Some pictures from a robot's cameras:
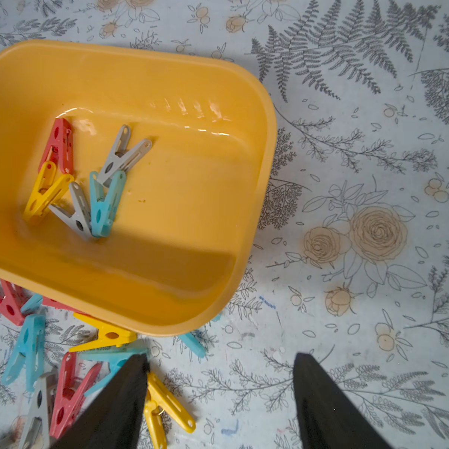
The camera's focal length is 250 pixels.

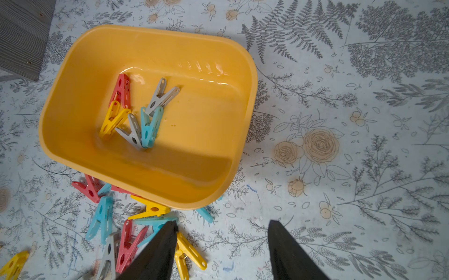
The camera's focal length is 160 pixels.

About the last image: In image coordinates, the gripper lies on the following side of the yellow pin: right.
